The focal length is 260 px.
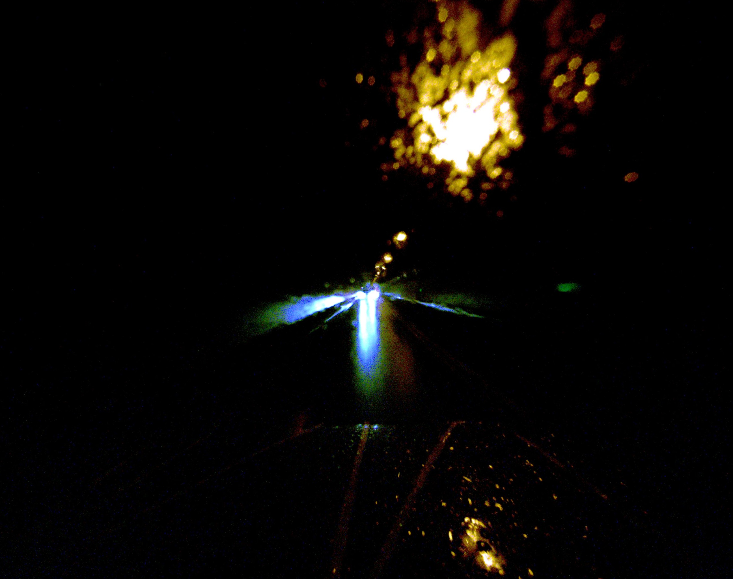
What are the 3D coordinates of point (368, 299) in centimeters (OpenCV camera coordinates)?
(7, 111, 4001)

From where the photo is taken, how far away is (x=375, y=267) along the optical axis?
1528 inches

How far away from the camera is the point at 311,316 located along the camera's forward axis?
14681mm

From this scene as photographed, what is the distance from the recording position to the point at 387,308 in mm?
23173

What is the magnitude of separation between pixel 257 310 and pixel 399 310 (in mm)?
14027

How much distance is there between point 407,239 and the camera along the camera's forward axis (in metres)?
16.7

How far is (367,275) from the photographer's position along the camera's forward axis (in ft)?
217

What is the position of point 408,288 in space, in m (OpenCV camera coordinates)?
(7.10, -0.61, 45.04)

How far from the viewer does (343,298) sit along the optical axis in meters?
33.3

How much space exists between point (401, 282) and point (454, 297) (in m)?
34.5

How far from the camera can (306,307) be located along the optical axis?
14039mm

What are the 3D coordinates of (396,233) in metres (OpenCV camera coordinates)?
(1.70, -3.45, 15.23)

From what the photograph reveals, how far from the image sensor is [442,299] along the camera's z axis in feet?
78.8

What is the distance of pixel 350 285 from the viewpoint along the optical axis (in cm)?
4911
